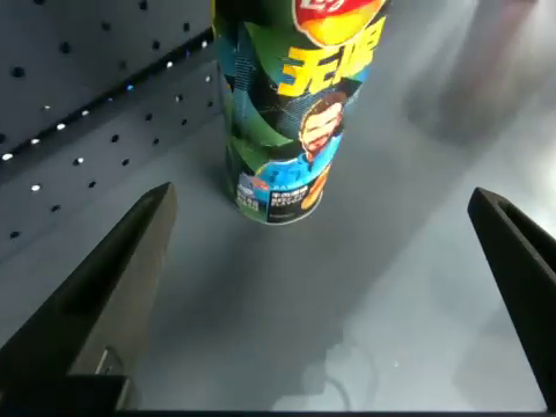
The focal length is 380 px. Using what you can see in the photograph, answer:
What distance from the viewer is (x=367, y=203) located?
0.266 metres

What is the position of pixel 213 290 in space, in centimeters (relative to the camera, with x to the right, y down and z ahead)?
(-3.8, 4.9, 22.9)

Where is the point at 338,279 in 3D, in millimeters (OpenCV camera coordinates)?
(39, 45, 237)

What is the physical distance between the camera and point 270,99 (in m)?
0.152

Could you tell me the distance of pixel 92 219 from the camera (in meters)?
0.246

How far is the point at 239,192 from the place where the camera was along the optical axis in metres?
0.227

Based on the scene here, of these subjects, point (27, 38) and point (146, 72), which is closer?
point (27, 38)

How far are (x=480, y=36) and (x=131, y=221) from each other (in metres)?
0.397

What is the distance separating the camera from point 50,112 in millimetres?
202

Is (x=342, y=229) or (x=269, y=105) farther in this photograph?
(x=342, y=229)

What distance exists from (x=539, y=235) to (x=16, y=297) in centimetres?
25.5

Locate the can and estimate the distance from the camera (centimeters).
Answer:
(292, 116), 15.8 centimeters

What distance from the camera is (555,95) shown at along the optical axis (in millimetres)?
338

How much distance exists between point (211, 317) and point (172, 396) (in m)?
0.045

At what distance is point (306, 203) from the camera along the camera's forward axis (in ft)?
0.766

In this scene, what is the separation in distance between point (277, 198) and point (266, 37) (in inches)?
3.95

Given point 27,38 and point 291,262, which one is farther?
point 291,262

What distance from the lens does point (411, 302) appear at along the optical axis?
233mm
